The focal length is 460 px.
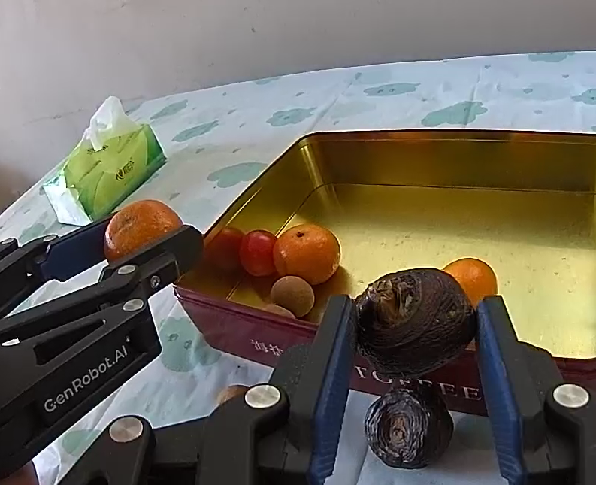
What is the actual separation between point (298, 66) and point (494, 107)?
1.562 feet

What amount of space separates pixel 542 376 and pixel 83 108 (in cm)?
139.1

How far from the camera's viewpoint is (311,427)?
3.05 inches

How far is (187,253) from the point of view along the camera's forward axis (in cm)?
20.2

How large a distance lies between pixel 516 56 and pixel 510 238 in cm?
35.0

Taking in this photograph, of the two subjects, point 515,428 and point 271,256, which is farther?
point 271,256

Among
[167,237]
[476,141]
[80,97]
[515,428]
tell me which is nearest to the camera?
[515,428]

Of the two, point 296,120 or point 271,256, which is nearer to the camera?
point 271,256

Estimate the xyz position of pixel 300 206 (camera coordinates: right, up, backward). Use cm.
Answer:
(0.2, 2.9, -37.5)

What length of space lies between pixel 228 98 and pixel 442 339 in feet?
2.106

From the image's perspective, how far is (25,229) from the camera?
56.3cm

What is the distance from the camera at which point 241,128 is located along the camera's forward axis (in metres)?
0.571

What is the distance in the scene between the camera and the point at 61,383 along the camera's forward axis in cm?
11.5

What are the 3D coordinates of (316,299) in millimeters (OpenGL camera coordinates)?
(11, -36, -291)

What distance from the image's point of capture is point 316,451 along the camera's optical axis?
0.075 metres

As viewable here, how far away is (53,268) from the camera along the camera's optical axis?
0.648 ft

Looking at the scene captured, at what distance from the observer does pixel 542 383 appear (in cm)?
7.7

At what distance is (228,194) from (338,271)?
0.586ft

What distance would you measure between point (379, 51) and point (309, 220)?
0.479 metres

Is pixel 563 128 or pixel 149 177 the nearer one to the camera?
pixel 563 128

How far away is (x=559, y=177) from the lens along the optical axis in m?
0.275

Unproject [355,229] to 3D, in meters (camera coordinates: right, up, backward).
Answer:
(0.042, 0.009, -0.334)

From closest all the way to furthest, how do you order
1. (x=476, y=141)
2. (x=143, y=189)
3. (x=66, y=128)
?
1. (x=476, y=141)
2. (x=143, y=189)
3. (x=66, y=128)
